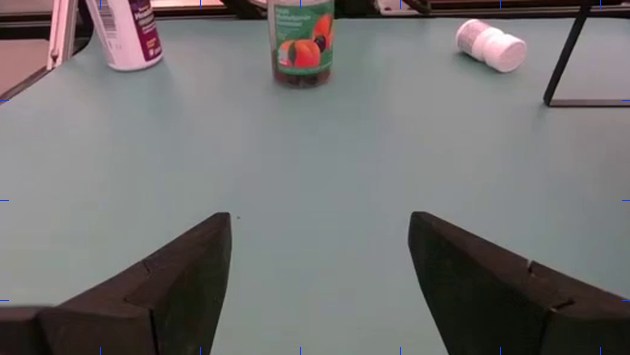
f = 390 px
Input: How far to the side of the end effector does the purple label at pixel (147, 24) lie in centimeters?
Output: Around 15.9 cm left.
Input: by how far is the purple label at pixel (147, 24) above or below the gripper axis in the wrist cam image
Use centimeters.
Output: Around 4.7 cm up, I think.
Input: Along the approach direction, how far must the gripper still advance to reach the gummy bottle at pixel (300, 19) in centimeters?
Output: Approximately 26.4 cm.
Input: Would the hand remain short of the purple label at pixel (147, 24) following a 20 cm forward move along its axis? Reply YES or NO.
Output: YES
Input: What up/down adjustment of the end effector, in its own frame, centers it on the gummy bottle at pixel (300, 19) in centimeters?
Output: Move 5.2 cm up.
